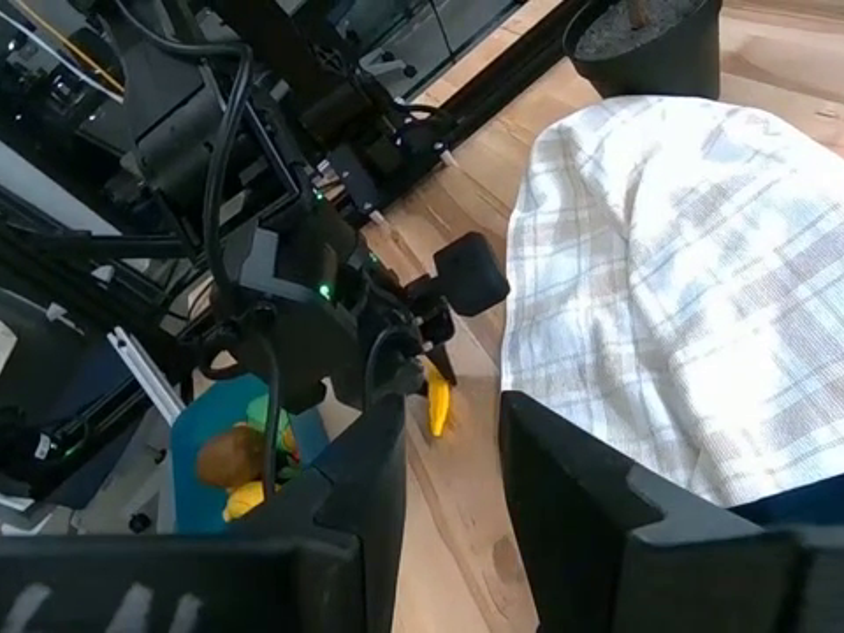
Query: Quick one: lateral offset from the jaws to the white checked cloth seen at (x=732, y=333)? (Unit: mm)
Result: 184 mm to the right
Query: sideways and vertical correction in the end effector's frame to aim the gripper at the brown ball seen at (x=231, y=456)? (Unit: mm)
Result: 154 mm to the left, 217 mm down
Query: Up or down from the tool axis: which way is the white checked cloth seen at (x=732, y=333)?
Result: down
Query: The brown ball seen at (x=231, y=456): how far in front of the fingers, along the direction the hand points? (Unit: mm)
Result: 303 mm
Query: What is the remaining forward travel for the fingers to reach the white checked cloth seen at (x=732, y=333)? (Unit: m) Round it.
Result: 0.22 m
